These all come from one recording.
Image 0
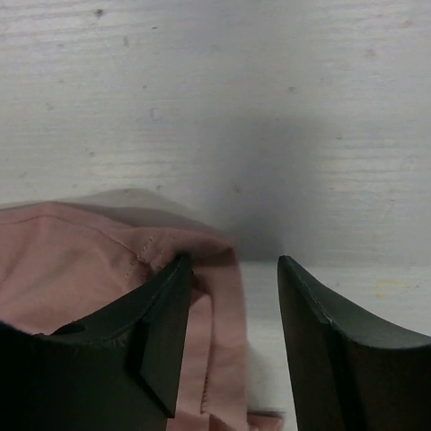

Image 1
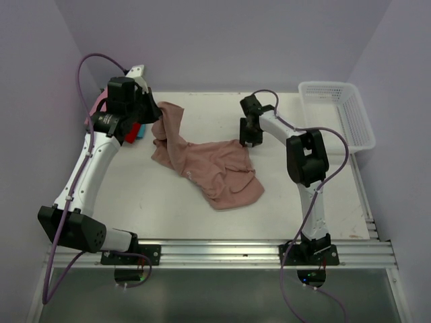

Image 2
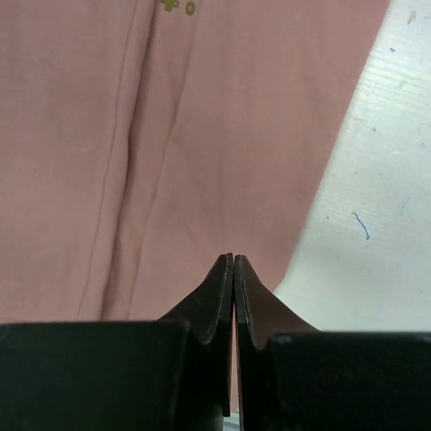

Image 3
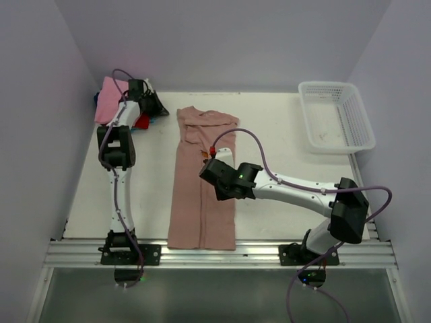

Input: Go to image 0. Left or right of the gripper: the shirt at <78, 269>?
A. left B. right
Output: A
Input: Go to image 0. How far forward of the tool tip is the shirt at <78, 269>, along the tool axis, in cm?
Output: 0.5 centimeters.
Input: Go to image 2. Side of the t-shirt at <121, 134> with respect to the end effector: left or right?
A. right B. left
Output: B
